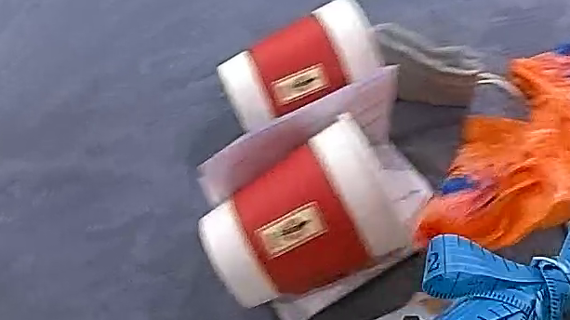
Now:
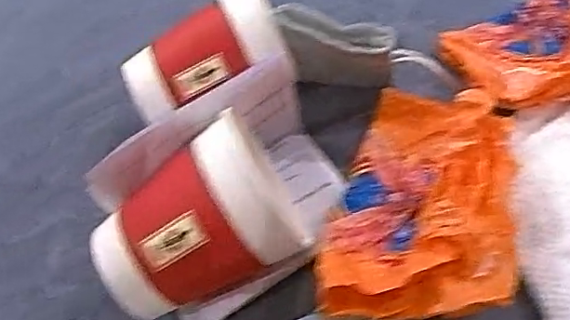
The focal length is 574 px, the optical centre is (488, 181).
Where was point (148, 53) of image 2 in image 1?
[245, 58]
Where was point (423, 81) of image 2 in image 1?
[497, 102]
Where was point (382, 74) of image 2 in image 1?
[467, 94]
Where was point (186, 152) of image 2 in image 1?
[305, 148]
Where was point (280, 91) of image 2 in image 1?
[381, 102]
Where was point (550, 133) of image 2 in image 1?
out of view
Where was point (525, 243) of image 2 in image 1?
out of view
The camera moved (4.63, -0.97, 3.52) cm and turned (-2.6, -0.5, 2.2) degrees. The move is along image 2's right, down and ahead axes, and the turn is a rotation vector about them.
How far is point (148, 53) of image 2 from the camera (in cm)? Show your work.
Same point in image 1: (245, 58)
Lens distortion: too large to triangulate
Estimated depth ≈ 27.1 cm
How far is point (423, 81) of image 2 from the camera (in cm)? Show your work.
Same point in image 1: (497, 102)
Lens distortion: small
With the camera's turn undone = (497, 102) rotated by (2.6, 0.5, -2.2) degrees = (499, 75)
Shift in x = 499 - 423 = 76 px
Pixels from centre = 499 - 488 = 11 px
Depth = (focal length × move right - pixels from centre × move ahead) / shift = (574 × 4.63 - 11 × 3.52) / 76 = (2657.62 - 38.72) / 76 = 2618.9 / 76 = 34.5 cm
